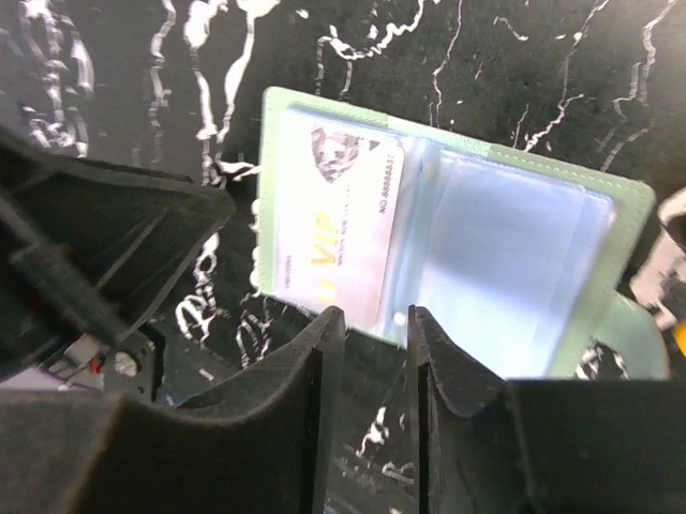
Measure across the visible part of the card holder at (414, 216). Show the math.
Physical size ≈ 15.8 cm
Opposite edges: (259, 196), (613, 291)
Size in pixels = sqrt((613 - 259)^2 + (291 - 196)^2) = 367 px
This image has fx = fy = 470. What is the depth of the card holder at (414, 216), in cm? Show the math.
Distance from the camera = focal length * physical size / size in pixels = 470 * 15.8 / 367 = 20.2 cm
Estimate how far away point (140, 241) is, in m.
0.180
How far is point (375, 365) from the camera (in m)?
0.241
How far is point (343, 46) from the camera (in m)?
0.184
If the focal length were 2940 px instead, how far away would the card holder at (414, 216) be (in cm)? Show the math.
Distance from the camera = focal length * physical size / size in pixels = 2940 * 15.8 / 367 = 126.6 cm
